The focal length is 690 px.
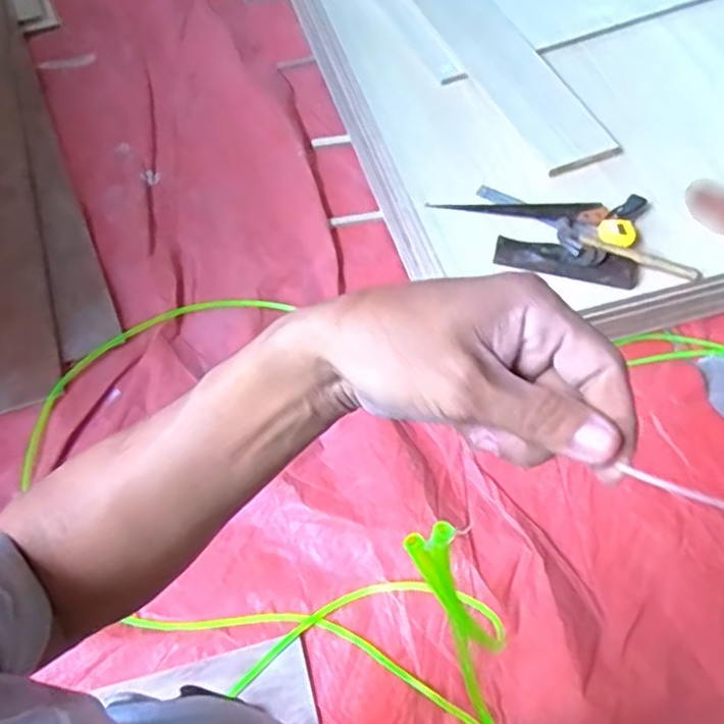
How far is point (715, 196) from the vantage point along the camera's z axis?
1.573 m

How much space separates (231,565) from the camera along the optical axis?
1.358 metres

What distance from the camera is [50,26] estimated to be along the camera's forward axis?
1960 mm

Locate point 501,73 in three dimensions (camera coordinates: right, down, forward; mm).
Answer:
(354, -733, 1746)

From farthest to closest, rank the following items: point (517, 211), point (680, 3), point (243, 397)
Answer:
1. point (680, 3)
2. point (517, 211)
3. point (243, 397)

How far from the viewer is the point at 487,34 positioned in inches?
70.97

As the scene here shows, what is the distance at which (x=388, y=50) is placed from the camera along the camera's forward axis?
1806 millimetres

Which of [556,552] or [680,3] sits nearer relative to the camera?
[556,552]

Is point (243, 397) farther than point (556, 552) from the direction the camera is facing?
No

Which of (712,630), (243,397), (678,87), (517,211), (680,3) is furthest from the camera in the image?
(680,3)

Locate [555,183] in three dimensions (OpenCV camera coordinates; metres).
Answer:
(0.448, -0.415, 1.590)

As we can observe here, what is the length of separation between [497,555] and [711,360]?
750mm

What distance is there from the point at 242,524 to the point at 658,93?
1420 mm

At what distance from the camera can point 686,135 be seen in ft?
5.397

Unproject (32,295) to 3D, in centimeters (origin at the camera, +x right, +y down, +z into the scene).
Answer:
(-78.6, -15.9, 163.5)

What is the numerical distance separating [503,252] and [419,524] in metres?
0.599

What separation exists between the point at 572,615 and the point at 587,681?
11.6 centimetres

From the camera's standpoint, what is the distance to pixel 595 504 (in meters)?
1.418

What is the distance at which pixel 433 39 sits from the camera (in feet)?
5.898

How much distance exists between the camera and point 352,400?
300 mm

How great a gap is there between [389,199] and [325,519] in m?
0.784

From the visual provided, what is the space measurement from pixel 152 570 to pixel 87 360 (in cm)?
131.3

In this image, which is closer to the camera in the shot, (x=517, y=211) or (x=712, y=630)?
(x=712, y=630)
